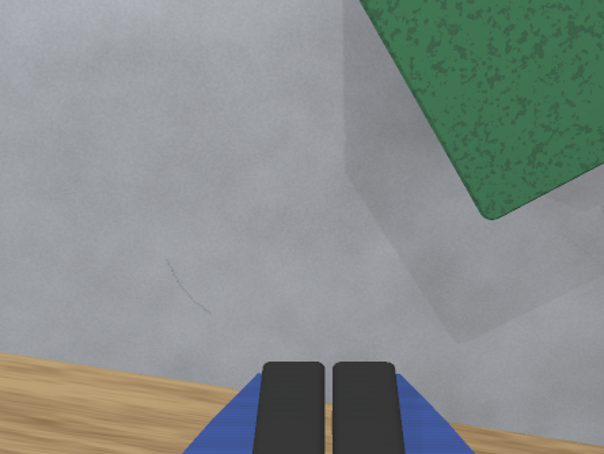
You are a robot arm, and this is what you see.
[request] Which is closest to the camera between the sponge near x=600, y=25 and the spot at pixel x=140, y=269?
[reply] sponge near x=600, y=25
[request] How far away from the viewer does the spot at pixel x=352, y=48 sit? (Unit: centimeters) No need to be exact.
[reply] 22
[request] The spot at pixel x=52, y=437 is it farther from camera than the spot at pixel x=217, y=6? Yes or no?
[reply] yes
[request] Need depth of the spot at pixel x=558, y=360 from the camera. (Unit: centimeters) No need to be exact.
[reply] 27
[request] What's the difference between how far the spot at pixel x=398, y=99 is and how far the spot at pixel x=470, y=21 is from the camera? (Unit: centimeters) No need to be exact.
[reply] 5
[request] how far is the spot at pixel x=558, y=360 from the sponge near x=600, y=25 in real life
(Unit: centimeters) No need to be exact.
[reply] 13
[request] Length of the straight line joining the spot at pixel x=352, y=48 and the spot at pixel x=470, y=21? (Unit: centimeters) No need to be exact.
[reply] 5
